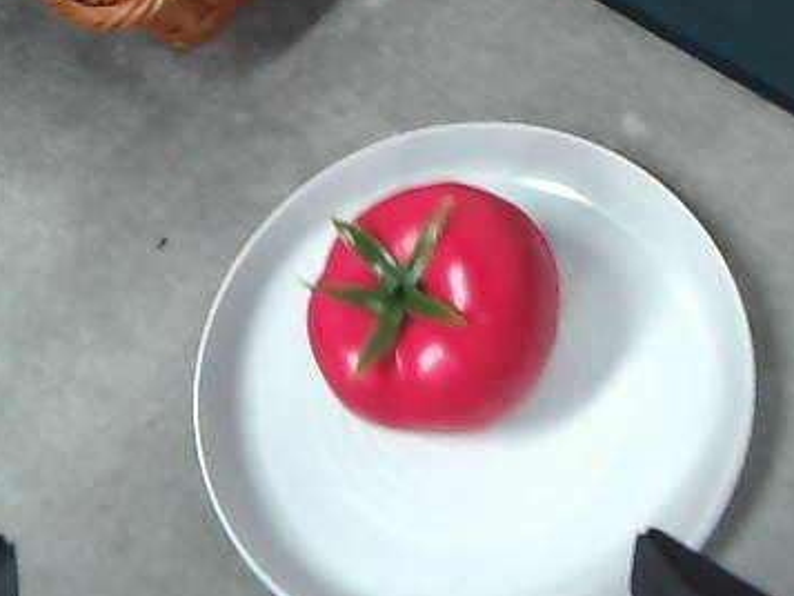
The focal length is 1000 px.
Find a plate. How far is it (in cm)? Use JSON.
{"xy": [619, 505], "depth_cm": 31.6}
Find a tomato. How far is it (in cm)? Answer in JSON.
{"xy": [434, 305], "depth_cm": 28.9}
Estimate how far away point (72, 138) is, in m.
0.45
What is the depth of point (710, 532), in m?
0.31
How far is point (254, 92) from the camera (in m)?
0.43
